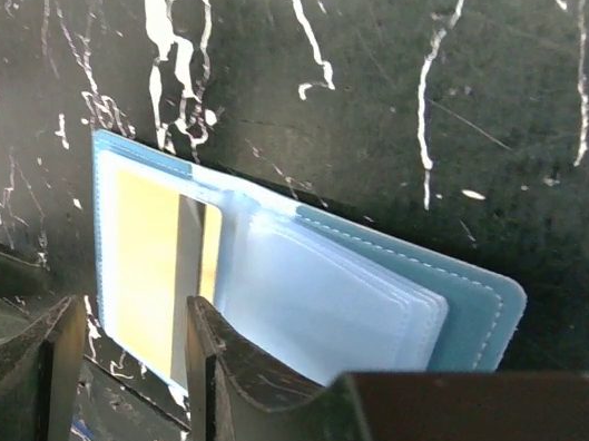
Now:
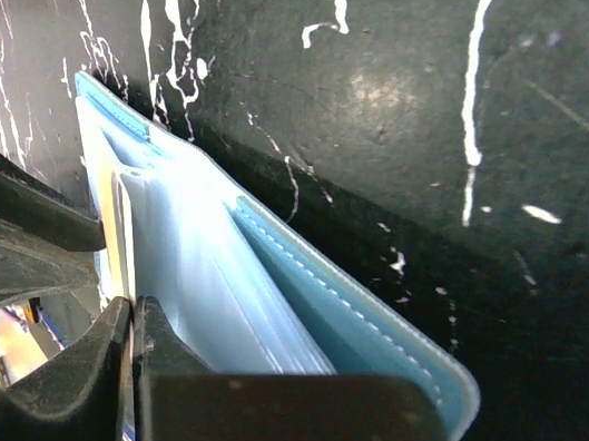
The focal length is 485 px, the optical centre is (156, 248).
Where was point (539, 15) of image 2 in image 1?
[458, 77]
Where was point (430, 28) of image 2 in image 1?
[392, 85]
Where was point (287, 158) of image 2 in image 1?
[289, 178]
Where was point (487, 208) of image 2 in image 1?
[439, 195]
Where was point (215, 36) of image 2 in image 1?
[224, 93]
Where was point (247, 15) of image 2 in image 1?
[252, 77]
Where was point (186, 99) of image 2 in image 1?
[195, 141]
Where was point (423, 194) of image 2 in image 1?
[396, 192]
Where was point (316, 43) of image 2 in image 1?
[310, 97]
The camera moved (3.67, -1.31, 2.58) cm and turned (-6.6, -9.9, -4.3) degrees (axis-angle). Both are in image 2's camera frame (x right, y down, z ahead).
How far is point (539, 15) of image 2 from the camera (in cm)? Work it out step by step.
Match in image 1: (458, 77)
Lens distortion: small
Without the rotation = (458, 77) rotated by (6.6, 9.9, 4.3) degrees = (628, 12)
Shift in x = 628 − 539 = 89 px
Pixels from centre = 628 − 156 = 472 px
Depth = (focal length × move right − pixels from centre × move ahead) / shift = (485 × 3.67 − 472 × 2.58) / 89 = (1779.95 − 1217.76) / 89 = 562.19 / 89 = 6.3 cm
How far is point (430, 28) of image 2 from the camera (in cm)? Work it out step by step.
Match in image 1: (392, 85)
Lens distortion: small
Without the rotation = (392, 85) rotated by (6.6, 9.9, 4.3) degrees = (538, 22)
Shift in x = 538 − 430 = 108 px
Pixels from centre = 538 − 156 = 382 px
Depth = (focal length × move right − pixels from centre × move ahead) / shift = (485 × 3.67 − 382 × 2.58) / 108 = (1779.95 − 985.56) / 108 = 794.39 / 108 = 7.4 cm
